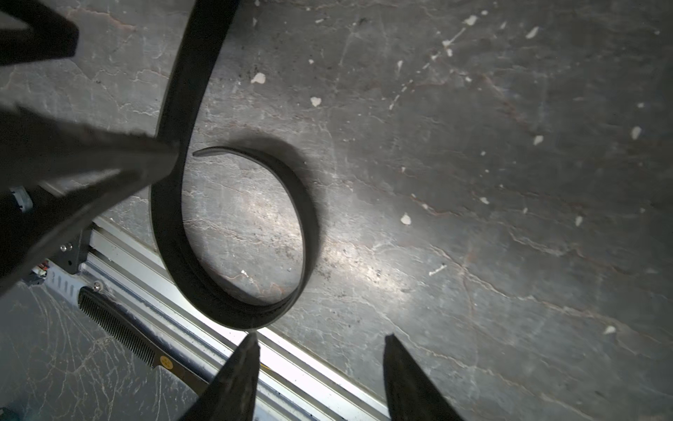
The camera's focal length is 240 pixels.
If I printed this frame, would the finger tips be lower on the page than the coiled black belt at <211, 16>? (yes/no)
yes

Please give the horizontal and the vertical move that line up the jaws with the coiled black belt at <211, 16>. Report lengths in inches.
3 in left, 5 in up

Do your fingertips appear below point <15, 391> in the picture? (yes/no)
no

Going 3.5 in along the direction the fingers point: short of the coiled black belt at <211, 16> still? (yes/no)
yes

